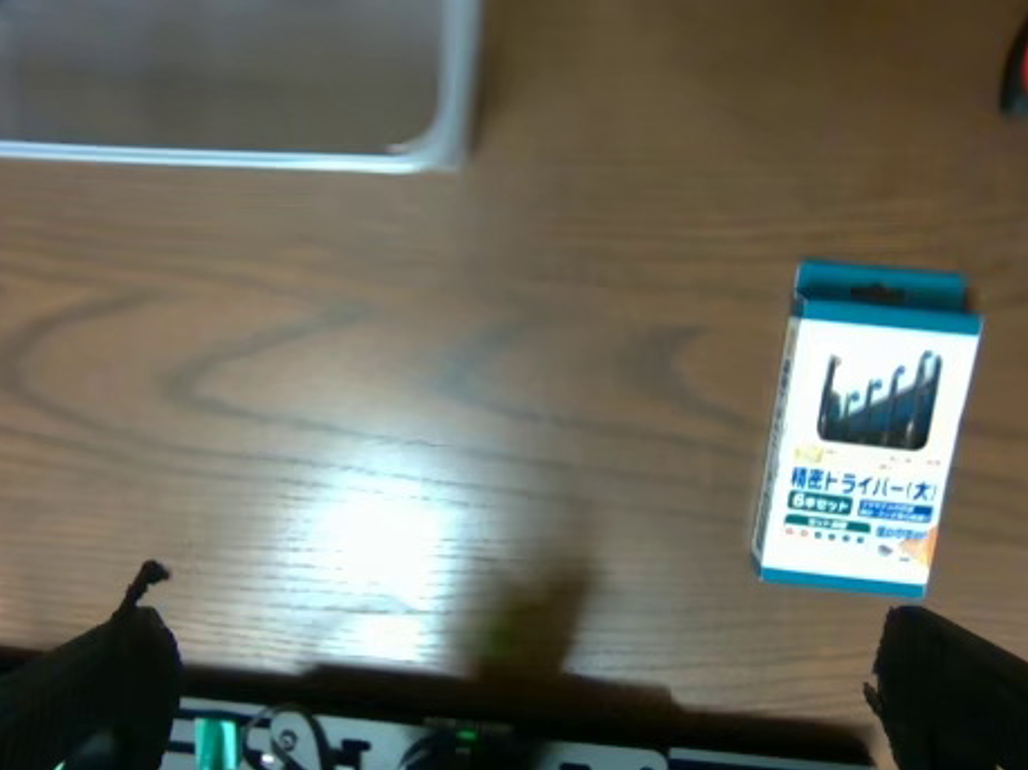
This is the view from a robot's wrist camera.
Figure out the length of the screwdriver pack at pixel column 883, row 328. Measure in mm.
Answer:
148
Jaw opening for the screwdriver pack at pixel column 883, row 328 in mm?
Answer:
79
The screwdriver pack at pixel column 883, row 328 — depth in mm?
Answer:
314
